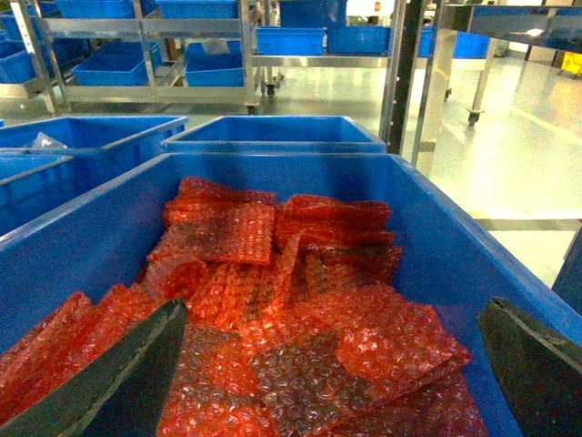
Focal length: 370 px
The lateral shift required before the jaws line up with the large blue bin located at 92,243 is 202mm left.
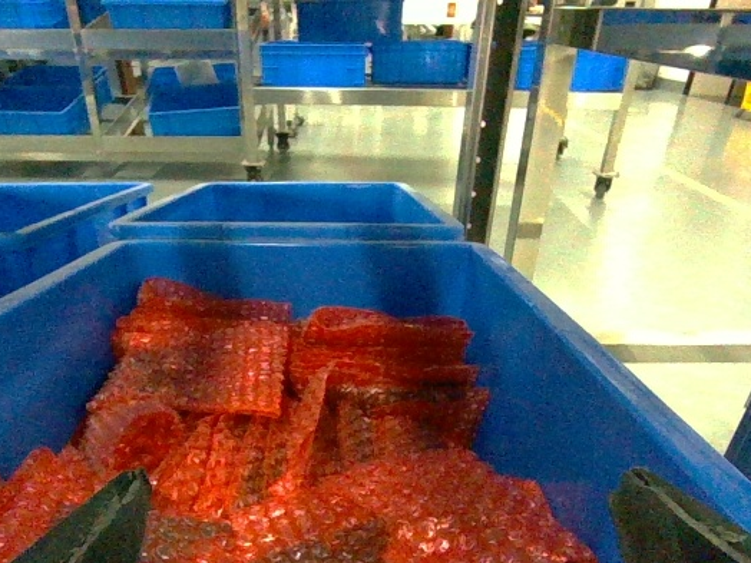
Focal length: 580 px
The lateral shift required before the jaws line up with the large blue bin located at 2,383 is 202mm left.
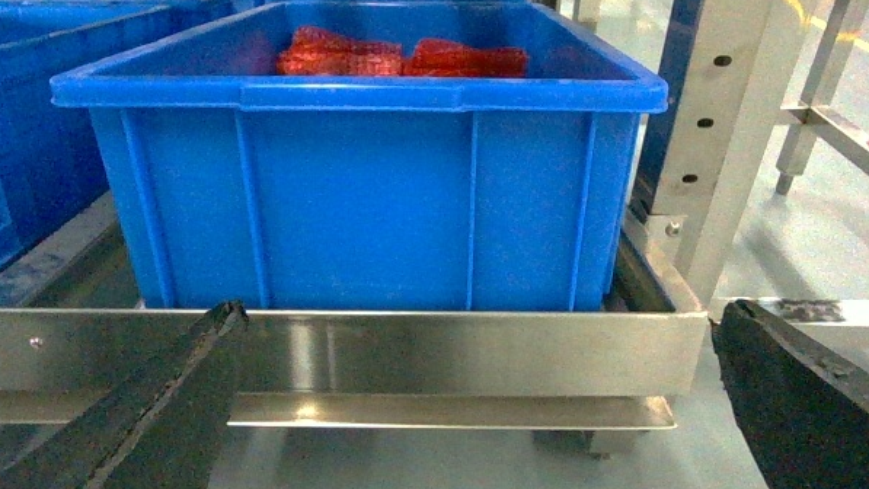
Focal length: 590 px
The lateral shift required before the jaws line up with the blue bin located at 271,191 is 104mm left.
